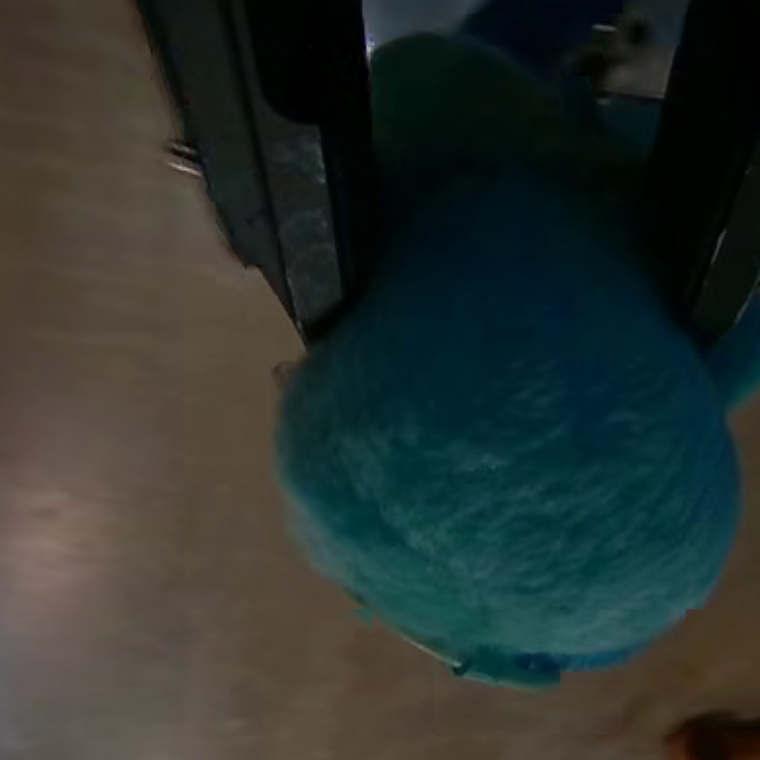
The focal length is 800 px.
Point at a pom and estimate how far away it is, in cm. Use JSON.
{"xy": [512, 473], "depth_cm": 7.8}
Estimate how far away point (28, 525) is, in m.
0.312
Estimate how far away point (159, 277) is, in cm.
22.4
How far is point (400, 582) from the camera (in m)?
0.092
